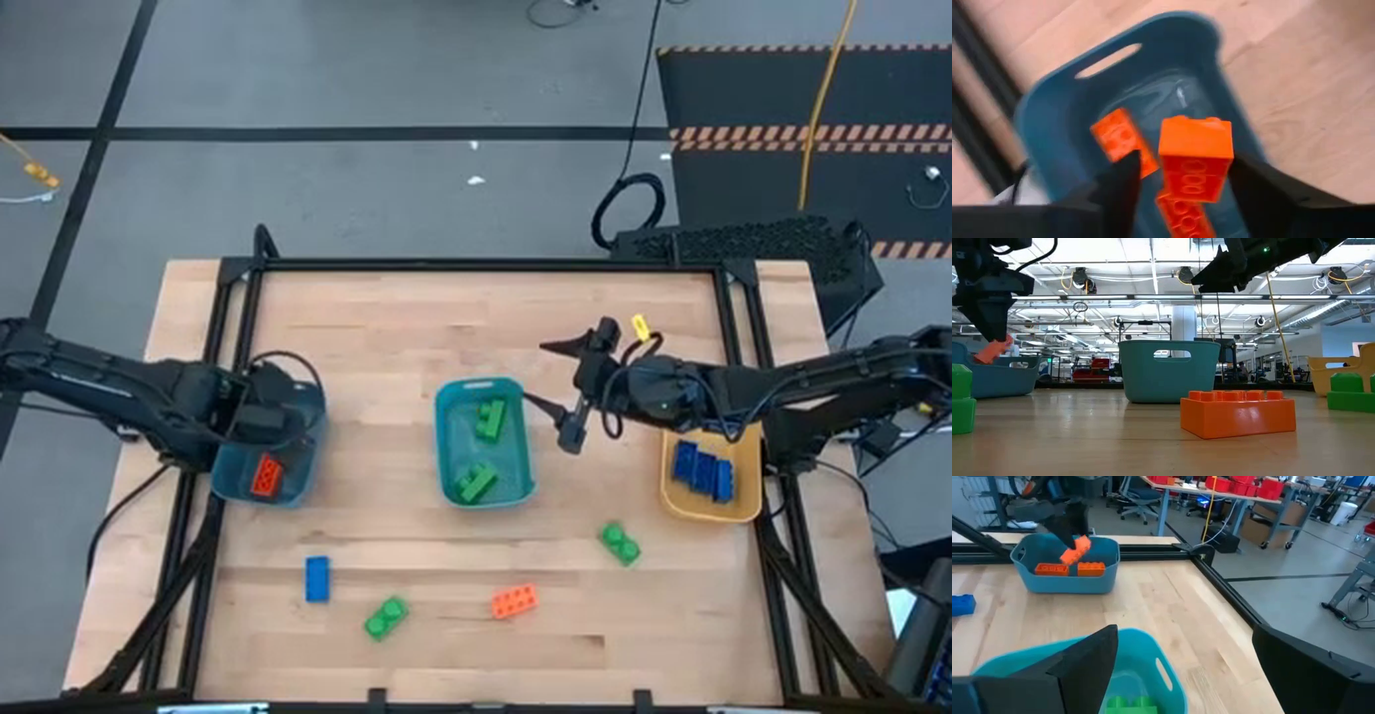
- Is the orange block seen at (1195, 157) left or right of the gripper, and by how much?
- Right: 0.3 cm
